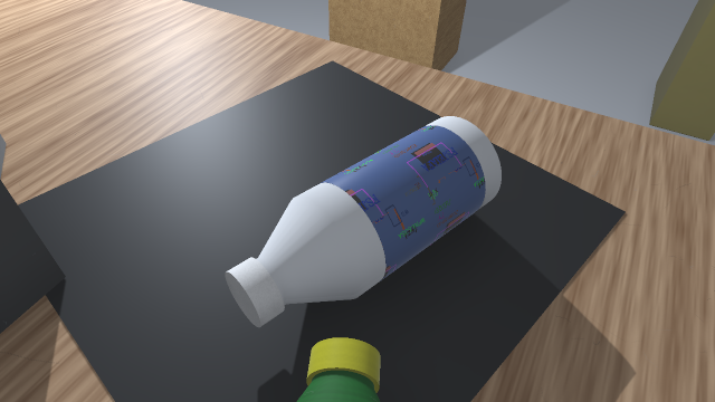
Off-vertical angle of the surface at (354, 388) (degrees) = 57 deg
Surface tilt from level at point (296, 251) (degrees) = 34 deg
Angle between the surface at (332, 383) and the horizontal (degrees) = 30 deg
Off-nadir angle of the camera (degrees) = 46 deg
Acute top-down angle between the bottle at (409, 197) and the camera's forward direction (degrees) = 48 deg
